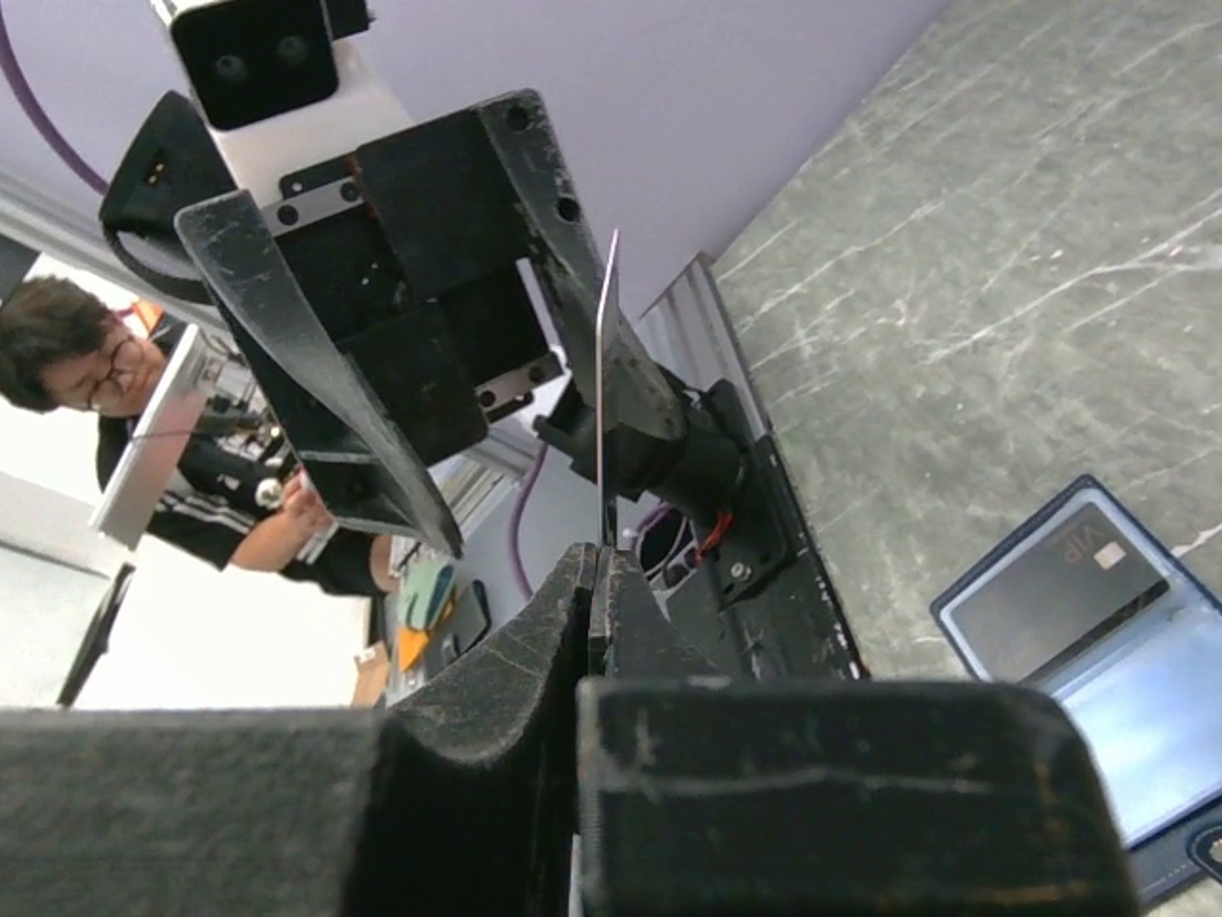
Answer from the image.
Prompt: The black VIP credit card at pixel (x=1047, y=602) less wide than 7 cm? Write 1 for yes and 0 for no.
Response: 1

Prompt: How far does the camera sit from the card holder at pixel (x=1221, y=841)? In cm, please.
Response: That's 28.9 cm.

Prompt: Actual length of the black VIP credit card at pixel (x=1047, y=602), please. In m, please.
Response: 0.086 m or so.

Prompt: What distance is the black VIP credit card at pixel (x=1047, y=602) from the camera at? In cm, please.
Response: Maybe 37.3 cm.

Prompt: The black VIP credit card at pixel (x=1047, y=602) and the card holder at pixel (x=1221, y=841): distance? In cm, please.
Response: 11.1 cm or so.

